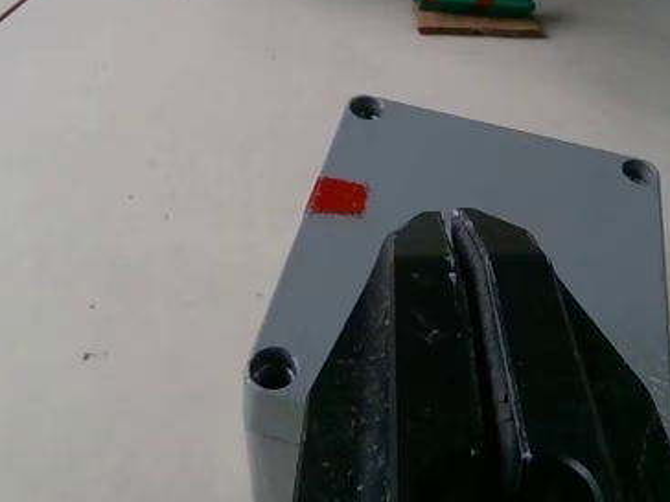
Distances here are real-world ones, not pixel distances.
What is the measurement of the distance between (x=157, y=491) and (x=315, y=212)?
0.243 feet

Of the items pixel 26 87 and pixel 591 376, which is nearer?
pixel 591 376

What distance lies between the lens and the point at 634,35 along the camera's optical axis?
0.933ft

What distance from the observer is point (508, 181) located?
15.1 centimetres

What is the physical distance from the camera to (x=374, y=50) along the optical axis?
268 mm

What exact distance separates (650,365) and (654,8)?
22.6cm

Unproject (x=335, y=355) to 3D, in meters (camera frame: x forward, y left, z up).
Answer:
(0.072, 0.000, -0.010)

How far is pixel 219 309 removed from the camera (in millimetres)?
199

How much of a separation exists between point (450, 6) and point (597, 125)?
0.244 ft

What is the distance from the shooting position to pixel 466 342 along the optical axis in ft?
0.22

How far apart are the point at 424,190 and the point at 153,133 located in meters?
0.12

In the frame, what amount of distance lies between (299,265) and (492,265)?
0.231 ft

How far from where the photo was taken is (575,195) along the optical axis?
5.92 inches

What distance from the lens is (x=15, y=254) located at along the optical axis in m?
0.21

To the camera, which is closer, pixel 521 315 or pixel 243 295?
pixel 521 315

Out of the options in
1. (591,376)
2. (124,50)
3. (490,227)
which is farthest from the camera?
(124,50)

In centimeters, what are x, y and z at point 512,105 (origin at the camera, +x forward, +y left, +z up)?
(25.5, -6.4, 5.3)

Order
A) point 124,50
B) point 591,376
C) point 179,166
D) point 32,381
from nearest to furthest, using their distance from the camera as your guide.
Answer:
1. point 591,376
2. point 32,381
3. point 179,166
4. point 124,50

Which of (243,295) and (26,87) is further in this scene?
(26,87)

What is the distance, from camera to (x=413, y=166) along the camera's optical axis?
6.16 inches

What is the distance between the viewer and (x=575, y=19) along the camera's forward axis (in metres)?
0.29

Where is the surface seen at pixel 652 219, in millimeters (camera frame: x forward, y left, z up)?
(151, -68, 7)

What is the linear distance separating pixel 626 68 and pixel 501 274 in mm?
232
